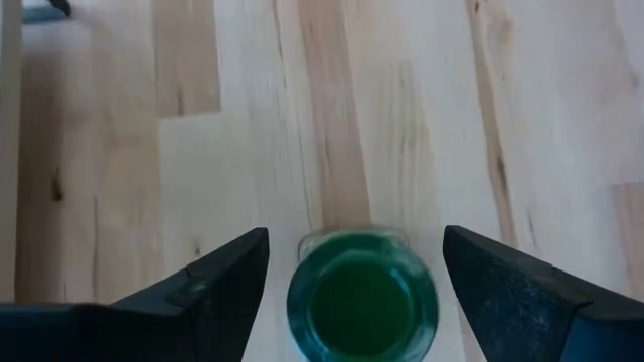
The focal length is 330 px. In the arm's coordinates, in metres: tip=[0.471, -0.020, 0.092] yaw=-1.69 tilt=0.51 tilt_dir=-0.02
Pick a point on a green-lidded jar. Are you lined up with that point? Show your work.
Green-lidded jar: at (362, 301)
Where the gripper would land: (354, 240)
Offset right in the image ≈ 0.002 m
Offset up in the image ≈ -0.016 m
Image right, in the arm's axes = (cos(yaw), sin(yaw)) = (cos(-1.69), sin(-1.69)) = (-0.119, -0.993)
Image up, in the arm's axes = (-sin(yaw), cos(yaw)) = (0.993, -0.119)
Move = offset right × image right + offset up × image up = 0.002 × (-0.119, -0.993) + (-0.016) × (0.993, -0.119) = (-0.016, 0.000) m
Goal = tip + move = (0.471, -0.020) + (-0.016, 0.000) = (0.455, -0.020) m
Length of the move = √((-0.016)² + 0.000²) = 0.016 m
Lined up (within 0.02 m)? 0.016 < 0.02, so yes
